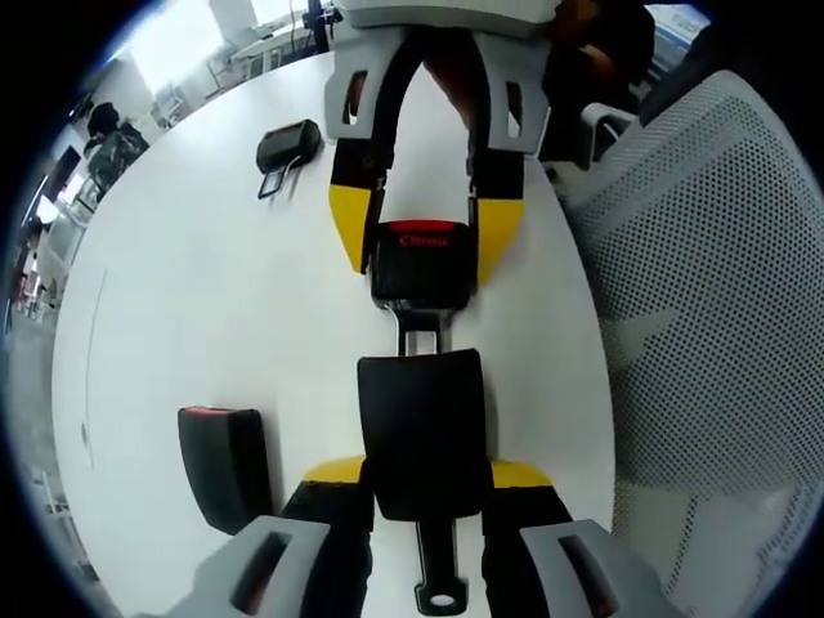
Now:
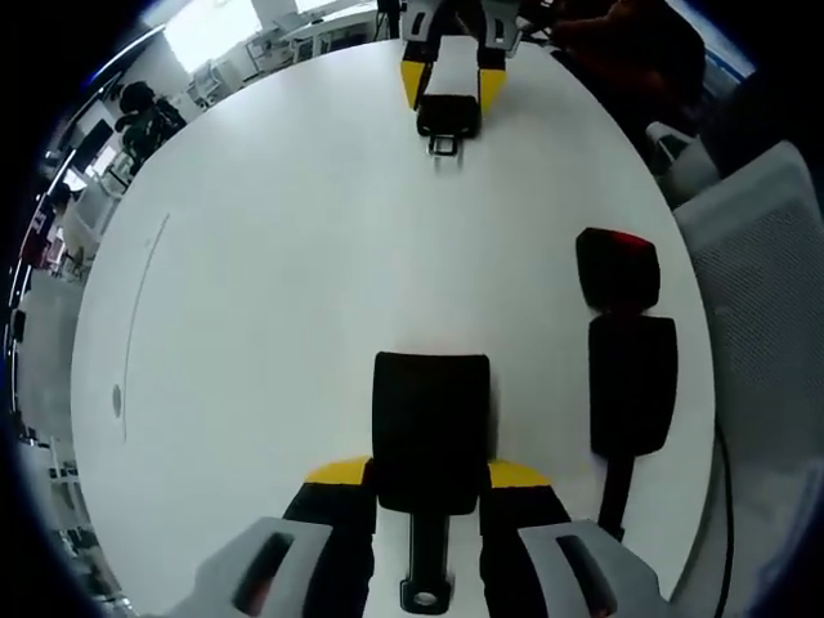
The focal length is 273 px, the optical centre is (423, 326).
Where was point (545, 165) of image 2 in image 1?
hidden
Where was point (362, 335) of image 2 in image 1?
[197, 380]
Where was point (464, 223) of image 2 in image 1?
[269, 268]
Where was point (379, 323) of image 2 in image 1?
[206, 371]
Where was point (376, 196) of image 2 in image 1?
[216, 250]
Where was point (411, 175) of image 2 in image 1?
[243, 223]
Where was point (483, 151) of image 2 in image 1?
[311, 180]
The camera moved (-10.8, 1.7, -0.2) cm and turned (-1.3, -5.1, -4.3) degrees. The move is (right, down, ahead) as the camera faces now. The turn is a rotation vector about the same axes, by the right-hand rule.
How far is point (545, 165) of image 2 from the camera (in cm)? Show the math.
Same point in image 1: hidden, so can't triangulate
Estimated depth: about 17.2 cm
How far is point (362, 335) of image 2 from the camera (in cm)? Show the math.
Same point in image 1: (197, 380)
Lens distortion: too large to triangulate
Estimated depth: about 15.1 cm
